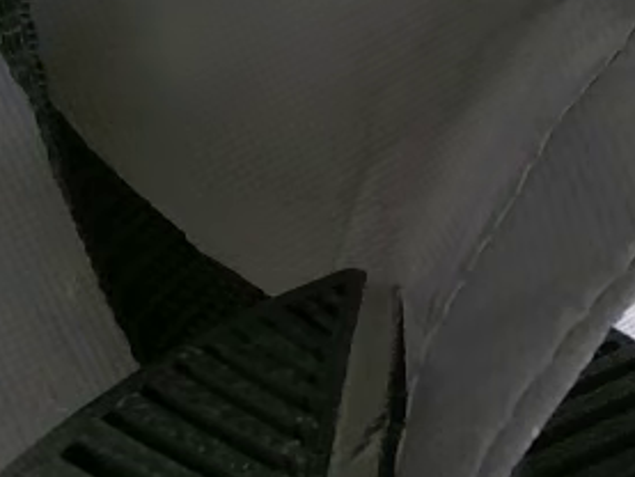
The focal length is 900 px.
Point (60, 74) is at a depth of 222 millimeters.
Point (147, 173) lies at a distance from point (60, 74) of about 32 millimeters.
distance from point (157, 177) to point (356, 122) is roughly 48 millimeters
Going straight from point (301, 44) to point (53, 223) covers 73 millimeters.
